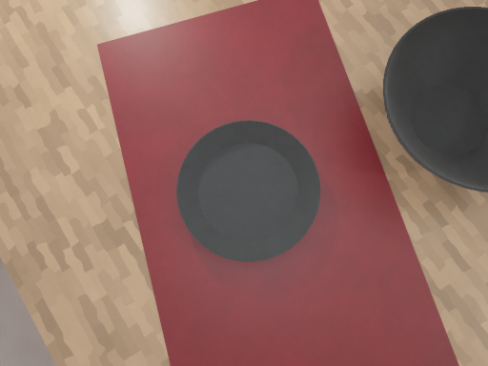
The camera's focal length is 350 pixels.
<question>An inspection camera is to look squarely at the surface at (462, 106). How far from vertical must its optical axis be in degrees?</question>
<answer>0</answer>
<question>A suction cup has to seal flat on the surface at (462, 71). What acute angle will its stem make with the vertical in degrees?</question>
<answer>44</answer>
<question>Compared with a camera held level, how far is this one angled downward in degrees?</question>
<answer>78</answer>
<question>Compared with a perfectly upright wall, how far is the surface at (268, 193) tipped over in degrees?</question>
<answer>90</answer>
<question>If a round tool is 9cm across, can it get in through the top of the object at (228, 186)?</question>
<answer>Yes</answer>
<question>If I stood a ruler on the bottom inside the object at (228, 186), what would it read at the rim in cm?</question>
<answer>2</answer>
